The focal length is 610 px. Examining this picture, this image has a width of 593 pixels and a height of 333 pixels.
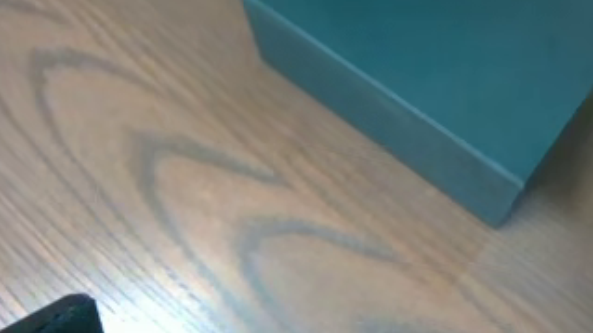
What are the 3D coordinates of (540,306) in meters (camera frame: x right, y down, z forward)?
(0.147, 0.084, 0.353)

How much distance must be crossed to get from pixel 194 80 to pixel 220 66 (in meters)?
0.02

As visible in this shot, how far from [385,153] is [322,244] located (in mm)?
73

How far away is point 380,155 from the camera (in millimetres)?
401

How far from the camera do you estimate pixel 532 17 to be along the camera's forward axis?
329 mm

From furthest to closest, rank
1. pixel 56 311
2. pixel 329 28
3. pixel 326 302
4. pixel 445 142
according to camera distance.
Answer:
pixel 326 302 > pixel 329 28 > pixel 445 142 > pixel 56 311

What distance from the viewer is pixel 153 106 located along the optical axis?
0.44 meters

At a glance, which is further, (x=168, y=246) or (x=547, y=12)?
(x=168, y=246)

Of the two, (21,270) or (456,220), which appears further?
(21,270)

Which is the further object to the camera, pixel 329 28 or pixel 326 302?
pixel 326 302

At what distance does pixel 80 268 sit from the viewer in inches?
15.81

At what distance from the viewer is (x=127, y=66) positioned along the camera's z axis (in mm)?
452

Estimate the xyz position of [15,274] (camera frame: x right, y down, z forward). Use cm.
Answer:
(-17.0, 6.5, 40.6)

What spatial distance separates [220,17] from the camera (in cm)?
45.8

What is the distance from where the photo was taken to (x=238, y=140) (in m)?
0.42

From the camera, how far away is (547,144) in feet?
0.98

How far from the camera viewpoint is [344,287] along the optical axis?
14.71 inches

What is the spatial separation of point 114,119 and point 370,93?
0.19m

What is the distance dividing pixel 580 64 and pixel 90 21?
352mm

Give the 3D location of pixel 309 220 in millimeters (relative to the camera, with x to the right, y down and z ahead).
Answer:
(10, 34, 392)

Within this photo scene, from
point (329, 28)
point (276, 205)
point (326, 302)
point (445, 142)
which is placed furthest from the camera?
point (276, 205)

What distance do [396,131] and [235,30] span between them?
0.16 meters

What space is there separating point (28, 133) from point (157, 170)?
0.10 metres
